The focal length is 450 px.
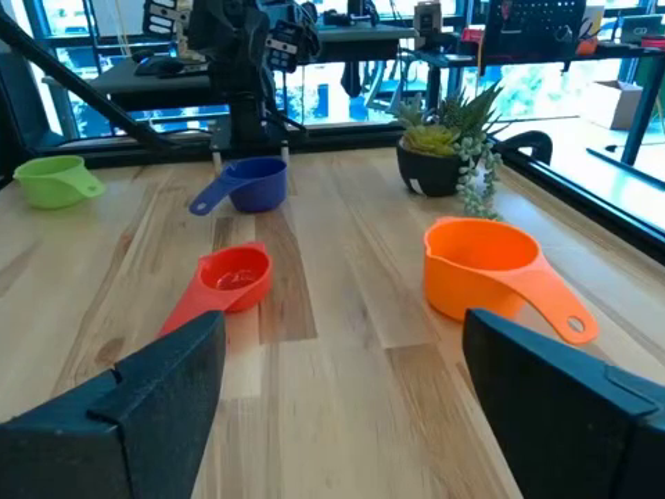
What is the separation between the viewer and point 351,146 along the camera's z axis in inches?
29.39

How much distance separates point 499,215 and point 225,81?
0.425 meters

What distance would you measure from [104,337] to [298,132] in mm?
508

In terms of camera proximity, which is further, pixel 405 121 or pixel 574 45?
pixel 574 45

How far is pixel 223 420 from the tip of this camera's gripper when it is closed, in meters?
0.193

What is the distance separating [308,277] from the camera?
407mm

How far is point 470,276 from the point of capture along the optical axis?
31.8cm

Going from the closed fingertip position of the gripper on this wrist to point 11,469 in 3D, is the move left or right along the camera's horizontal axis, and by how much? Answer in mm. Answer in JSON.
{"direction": "left", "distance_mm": 33}

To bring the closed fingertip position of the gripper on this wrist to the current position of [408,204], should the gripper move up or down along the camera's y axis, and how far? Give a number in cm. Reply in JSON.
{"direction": "up", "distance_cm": 7.3}

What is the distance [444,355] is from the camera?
1.044 feet

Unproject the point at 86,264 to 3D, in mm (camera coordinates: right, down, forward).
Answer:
(-244, 14, 430)

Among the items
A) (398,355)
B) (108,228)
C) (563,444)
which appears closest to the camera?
(563,444)

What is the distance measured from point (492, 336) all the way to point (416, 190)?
493mm

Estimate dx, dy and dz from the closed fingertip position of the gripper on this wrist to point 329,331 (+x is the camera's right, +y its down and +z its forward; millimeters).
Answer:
(-7, 43, 231)

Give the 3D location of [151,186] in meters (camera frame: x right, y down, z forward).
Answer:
(-0.253, -0.088, 0.615)

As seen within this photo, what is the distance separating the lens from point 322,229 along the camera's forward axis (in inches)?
19.33

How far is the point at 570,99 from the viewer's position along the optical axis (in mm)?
3543

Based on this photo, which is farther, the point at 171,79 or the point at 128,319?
the point at 171,79

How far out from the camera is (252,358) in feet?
1.038

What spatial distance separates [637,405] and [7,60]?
2.698 ft

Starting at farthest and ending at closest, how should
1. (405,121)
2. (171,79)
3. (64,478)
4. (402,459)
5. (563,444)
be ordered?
1. (171,79)
2. (405,121)
3. (402,459)
4. (563,444)
5. (64,478)

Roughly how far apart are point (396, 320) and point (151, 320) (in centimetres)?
19.5

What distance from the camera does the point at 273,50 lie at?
53.9cm

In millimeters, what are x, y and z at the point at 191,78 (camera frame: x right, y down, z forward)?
(-335, -407, 1051)

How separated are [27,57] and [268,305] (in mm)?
534

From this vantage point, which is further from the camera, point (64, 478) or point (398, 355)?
point (398, 355)

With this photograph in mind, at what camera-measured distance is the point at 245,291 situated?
33.9 cm
